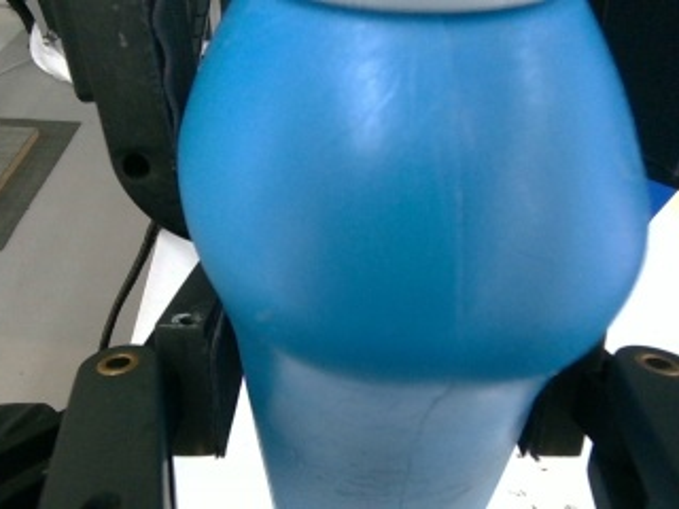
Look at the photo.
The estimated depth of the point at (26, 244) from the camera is 1205 mm.
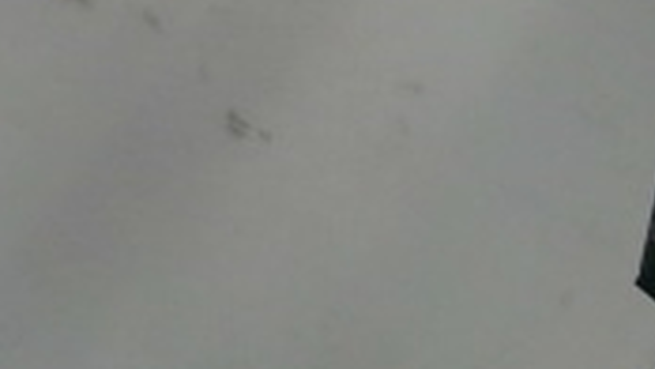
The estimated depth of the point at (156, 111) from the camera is 259 mm.
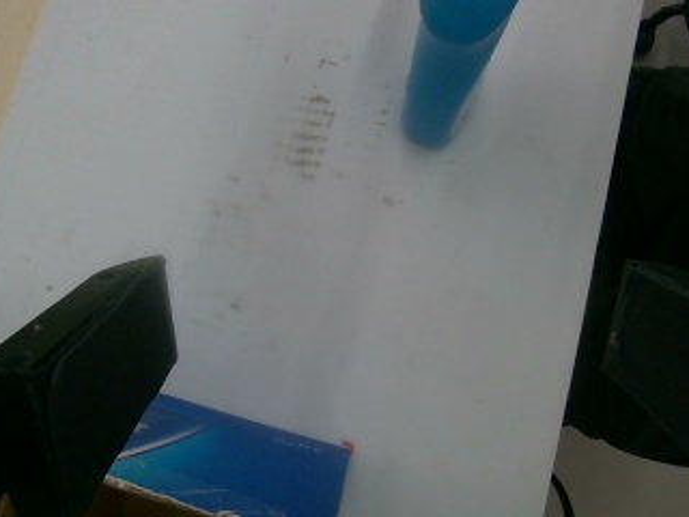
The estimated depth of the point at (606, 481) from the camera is 956 mm.
